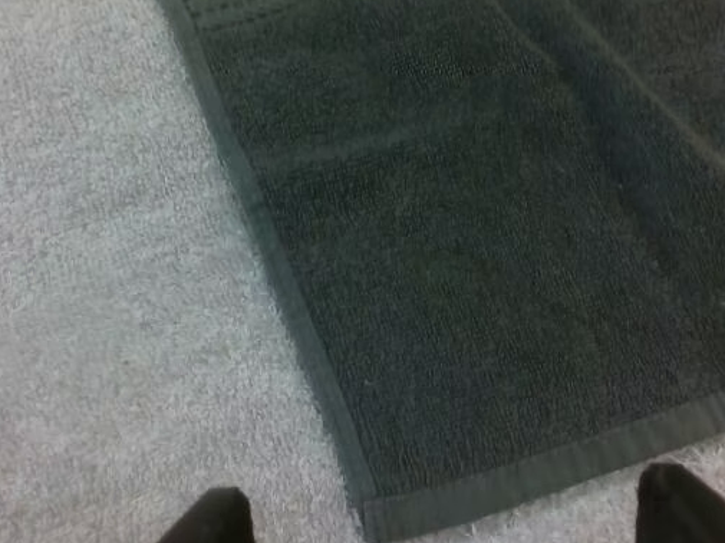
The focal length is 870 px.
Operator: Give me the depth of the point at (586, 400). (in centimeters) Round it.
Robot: It's about 27 centimeters away.
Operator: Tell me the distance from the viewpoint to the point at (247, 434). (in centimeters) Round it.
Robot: The depth is 26 centimeters.
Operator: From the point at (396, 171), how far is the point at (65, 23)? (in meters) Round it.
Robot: Around 0.12 meters.
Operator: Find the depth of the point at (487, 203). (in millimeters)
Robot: I'd say 290 millimeters.
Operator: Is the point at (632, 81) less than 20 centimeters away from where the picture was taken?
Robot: No
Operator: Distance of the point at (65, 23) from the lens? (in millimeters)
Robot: 297 millimeters.
